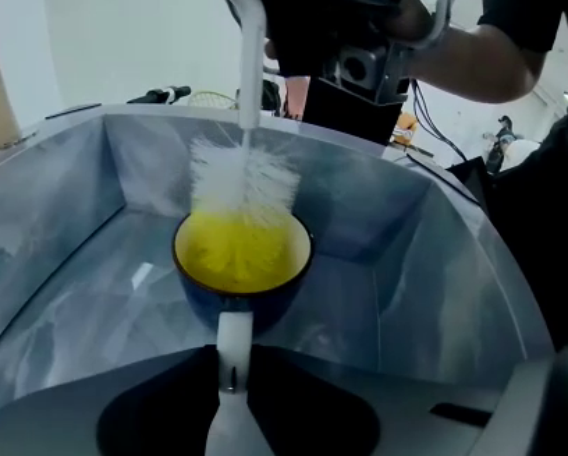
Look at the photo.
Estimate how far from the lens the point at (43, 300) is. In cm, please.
~11.1 cm

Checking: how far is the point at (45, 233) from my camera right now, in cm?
~12.2 cm

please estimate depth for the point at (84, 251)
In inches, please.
~6.4 in

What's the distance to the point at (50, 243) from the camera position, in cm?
~12.9 cm

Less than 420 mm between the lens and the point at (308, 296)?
yes

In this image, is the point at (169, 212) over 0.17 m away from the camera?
yes

